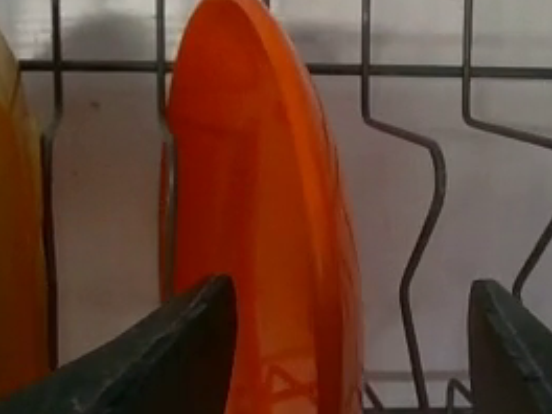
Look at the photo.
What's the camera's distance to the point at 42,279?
Looks like 171mm.
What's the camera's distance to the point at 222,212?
Looks like 200mm.
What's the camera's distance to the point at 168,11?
Looks like 263mm.
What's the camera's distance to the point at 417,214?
Looks like 266mm.
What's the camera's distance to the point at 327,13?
Looks like 259mm.
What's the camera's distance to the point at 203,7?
Looks like 195mm.
